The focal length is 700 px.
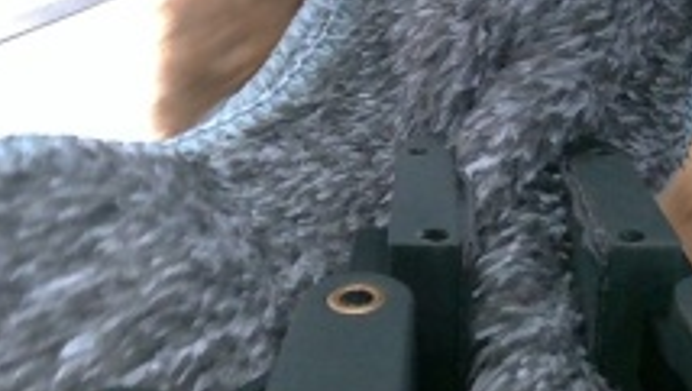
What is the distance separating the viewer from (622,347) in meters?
0.078

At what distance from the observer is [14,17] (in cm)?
189.0

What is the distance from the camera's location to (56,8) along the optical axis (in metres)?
1.910

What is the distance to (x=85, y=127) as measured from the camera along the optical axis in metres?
0.388

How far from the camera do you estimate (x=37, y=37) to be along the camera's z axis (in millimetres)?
465

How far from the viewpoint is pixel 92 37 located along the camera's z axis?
1.505ft
